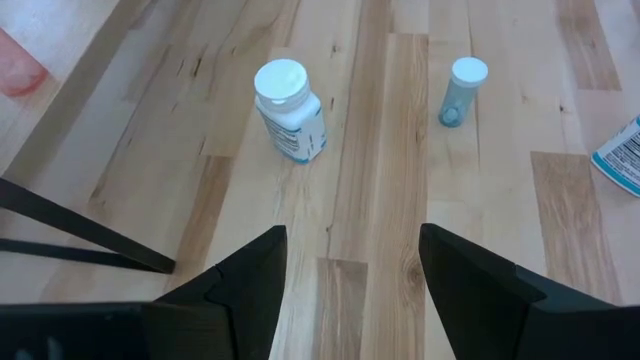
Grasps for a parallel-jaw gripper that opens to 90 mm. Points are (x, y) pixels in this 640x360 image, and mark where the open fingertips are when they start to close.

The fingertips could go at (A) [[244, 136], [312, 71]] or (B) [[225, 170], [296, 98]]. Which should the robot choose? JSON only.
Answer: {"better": "A", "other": "finger_hits_object"}

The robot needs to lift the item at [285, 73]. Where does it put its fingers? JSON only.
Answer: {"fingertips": [[247, 119], [330, 97]]}

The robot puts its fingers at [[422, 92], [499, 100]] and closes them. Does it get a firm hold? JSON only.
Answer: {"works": true}

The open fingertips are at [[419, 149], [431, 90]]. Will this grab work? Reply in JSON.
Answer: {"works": false, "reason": "slips"}

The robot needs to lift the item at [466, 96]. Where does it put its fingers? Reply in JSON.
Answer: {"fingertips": [[432, 87], [488, 104]]}

